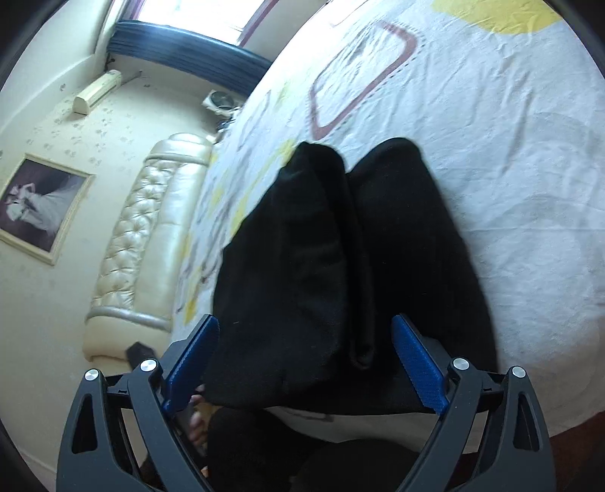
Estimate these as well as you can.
(1) For this image, determine the depth of the point at (426, 301).
Solution: Roughly 0.3 feet.
(2) For this image, determine the depth of the point at (199, 90).
Solution: Roughly 7.4 feet.
(3) For this image, determine the depth of the point at (149, 294).
Solution: Roughly 3.4 feet.
(4) For this image, determine the depth of the point at (321, 122).
Solution: Roughly 0.9 feet.
